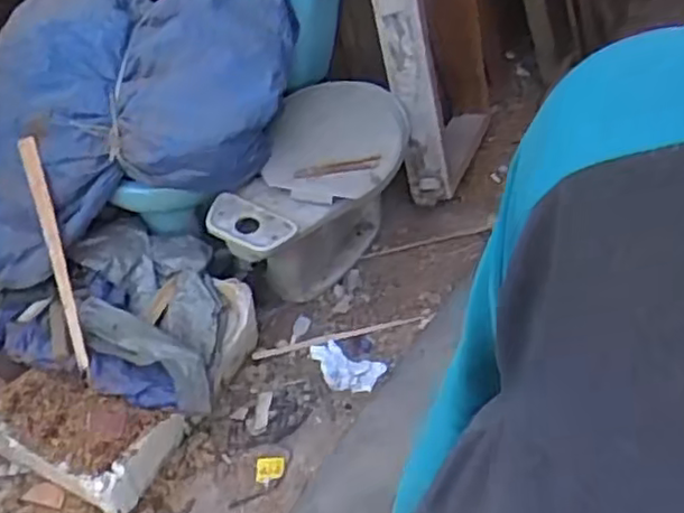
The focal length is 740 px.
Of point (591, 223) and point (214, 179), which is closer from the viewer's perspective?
point (591, 223)

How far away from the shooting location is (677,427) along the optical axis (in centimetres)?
22.9

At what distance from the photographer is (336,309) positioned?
76.72 inches

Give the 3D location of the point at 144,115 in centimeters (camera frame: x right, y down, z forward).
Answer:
(-42.4, -30.2, 160.0)

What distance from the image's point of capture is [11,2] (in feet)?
6.69

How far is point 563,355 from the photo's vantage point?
0.27 meters

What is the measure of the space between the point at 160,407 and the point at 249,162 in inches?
22.19

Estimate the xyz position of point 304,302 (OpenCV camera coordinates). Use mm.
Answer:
(-99, 123, 1983)

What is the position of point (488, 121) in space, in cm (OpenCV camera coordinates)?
(50.1, -46.3, 251.1)

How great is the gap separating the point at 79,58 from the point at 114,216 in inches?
15.55

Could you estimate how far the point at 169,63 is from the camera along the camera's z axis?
167.7 cm

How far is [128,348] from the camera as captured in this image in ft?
5.34

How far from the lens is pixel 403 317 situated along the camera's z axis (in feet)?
6.35

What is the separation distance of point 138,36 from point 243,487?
103.1 centimetres

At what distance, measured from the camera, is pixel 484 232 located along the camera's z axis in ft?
6.89

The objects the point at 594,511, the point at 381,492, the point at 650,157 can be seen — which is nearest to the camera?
the point at 650,157

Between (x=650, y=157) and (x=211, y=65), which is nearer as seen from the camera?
(x=650, y=157)

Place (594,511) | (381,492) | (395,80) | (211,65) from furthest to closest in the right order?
(395,80)
(211,65)
(381,492)
(594,511)

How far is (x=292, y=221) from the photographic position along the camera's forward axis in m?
1.68

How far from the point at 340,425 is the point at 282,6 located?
1.00 meters

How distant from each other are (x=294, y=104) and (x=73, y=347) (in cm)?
77.0

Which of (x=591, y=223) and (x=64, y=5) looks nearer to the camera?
(x=591, y=223)

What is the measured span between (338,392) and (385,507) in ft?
1.09
